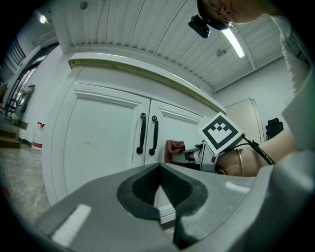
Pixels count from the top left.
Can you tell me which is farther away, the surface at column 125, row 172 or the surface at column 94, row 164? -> Probably the surface at column 94, row 164.
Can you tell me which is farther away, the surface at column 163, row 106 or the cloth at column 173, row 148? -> Probably the surface at column 163, row 106.
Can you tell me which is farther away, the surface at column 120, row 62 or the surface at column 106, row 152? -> Probably the surface at column 120, row 62.
